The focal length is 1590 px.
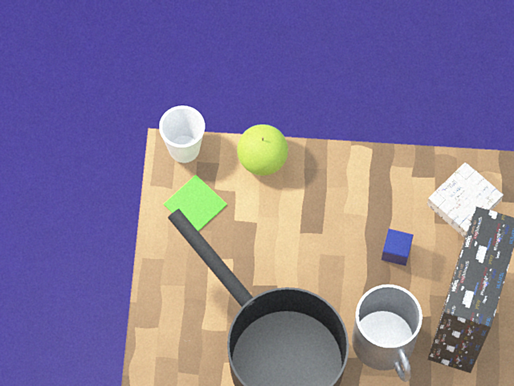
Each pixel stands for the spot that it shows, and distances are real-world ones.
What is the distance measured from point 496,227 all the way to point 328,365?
0.334 metres

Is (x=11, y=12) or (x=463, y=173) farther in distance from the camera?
(x=11, y=12)

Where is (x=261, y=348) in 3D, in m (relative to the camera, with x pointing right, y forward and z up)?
(0.006, 2.313, -0.226)

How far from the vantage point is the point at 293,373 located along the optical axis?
2.299m

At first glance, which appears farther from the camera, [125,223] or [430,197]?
[125,223]

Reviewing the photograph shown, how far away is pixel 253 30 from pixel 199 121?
3.748ft

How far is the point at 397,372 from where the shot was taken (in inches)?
89.54

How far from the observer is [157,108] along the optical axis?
134.64 inches

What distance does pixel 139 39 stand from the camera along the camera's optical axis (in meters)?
3.485

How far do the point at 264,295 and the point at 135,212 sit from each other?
1109 millimetres

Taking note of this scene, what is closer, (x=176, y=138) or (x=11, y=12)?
(x=176, y=138)

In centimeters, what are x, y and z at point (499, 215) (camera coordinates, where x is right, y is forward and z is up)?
(32.9, 216.1, -3.1)

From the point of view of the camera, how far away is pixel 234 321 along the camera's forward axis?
2234 millimetres

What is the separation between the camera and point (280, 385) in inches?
90.22

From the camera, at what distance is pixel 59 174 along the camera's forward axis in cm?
336.1

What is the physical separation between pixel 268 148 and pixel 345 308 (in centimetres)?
26.3

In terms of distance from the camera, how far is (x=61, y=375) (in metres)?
3.193
